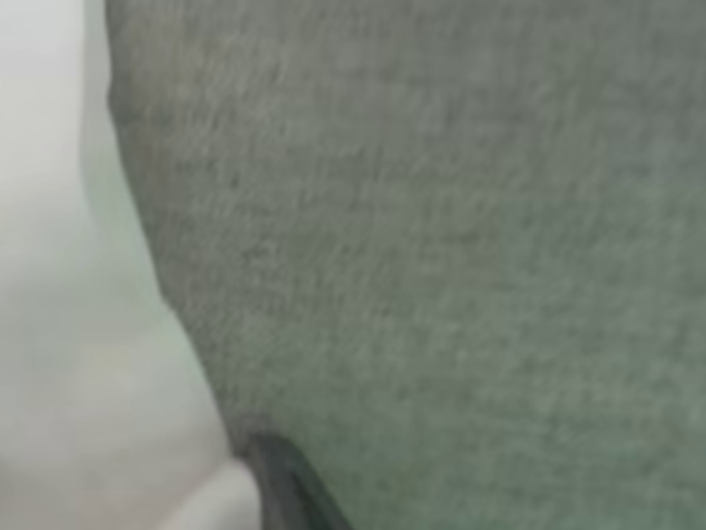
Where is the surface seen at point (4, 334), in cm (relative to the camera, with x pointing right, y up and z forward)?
(-4.0, -0.8, 9.2)

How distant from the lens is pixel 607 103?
0.344ft

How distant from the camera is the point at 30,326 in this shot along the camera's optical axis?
0.304 ft

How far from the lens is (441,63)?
10.4 centimetres

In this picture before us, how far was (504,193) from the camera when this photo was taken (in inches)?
4.05

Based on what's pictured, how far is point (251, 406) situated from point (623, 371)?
0.133 feet

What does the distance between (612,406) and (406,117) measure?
3.9cm

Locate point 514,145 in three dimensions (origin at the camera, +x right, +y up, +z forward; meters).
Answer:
(0.017, 0.013, 0.103)

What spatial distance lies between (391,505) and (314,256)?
3.1 cm

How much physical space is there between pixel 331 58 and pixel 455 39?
14 millimetres

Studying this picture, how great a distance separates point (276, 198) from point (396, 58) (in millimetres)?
21

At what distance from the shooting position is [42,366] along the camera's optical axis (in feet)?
0.304

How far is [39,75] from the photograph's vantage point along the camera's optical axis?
0.309 ft

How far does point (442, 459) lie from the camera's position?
103 millimetres

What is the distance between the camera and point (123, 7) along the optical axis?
10.0 centimetres

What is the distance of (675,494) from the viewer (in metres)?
0.101

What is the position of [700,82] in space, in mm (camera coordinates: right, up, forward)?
(36, 20, 106)

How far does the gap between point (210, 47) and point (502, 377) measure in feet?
0.167
